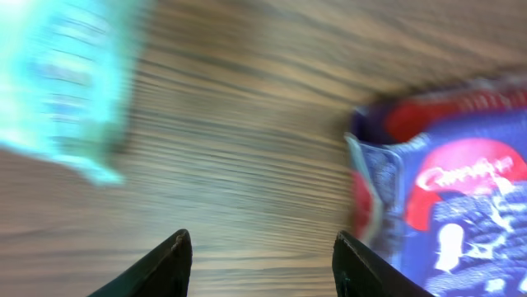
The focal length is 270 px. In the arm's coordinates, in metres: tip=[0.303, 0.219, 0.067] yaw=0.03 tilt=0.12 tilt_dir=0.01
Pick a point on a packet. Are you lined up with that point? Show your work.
Packet: pixel (70, 40)
Going straight down, the gripper lands at: (246, 153)
Gap right in the image: about -0.080 m
Gap up in the image: about 0.065 m
Image right, in the arm's axes = (cos(yaw), sin(yaw)) = (cos(0.03), sin(0.03)) = (1.000, 0.030)
Image up, in the arm's axes = (-sin(yaw), cos(yaw)) = (-0.030, 1.000)
Move = gap right * image right + gap up * image up = -0.080 * (1.000, 0.030) + 0.065 * (-0.030, 1.000) = (-0.082, 0.063) m
Goal = tip + move = (0.303, 0.219) + (-0.082, 0.063) = (0.221, 0.282) m
Length of the move = sqrt((-0.082)^2 + 0.063^2) = 0.103 m
Lined up (within 0.02 m)? 0.103 >= 0.02, so no
